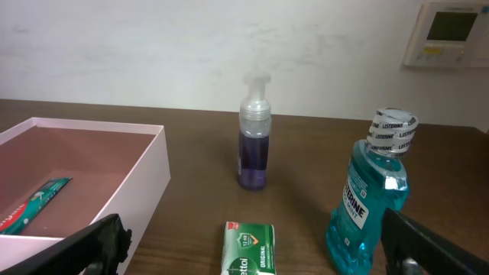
Operator: Break down the path from the hand to the green soap box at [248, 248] into its three gripper-frame parts.
Robot: Right: 0.6 cm, down: 13.4 cm and forward: 10.7 cm.
Operator: From the wrist camera view, how far is the toothpaste from the fingertips?
Robot: ~34.8 cm.
Operator: If I wanted my jaws lined up with the container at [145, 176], how far would I slide sideways?
Robot: Left: 11.4 cm.
